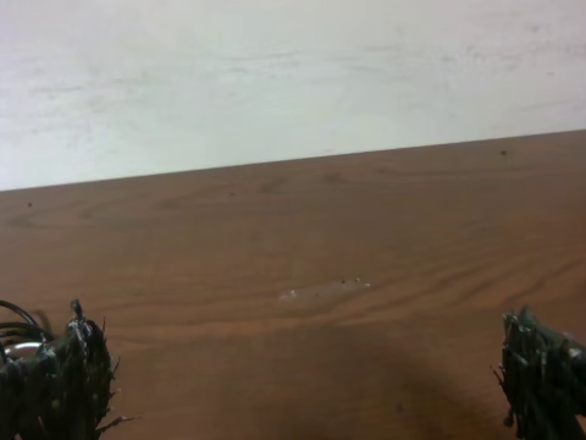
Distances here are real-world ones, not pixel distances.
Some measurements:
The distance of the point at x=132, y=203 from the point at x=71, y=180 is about 5.5 in.
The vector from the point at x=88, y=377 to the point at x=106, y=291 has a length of 12.7 in.
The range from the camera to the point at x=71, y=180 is 23.5 in.
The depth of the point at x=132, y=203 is 20.9 in.
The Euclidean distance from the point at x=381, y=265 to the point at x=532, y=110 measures 16.2 in.
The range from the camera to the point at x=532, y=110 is 23.2 in.
